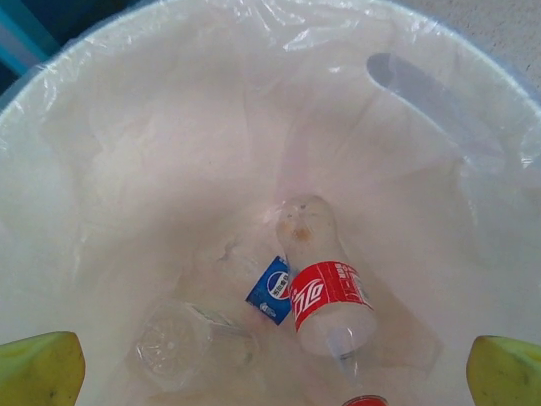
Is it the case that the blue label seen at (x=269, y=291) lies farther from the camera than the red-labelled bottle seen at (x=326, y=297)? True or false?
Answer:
true
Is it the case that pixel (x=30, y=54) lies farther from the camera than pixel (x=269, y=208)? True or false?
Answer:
false
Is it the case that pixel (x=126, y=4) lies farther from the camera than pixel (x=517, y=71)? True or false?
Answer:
false
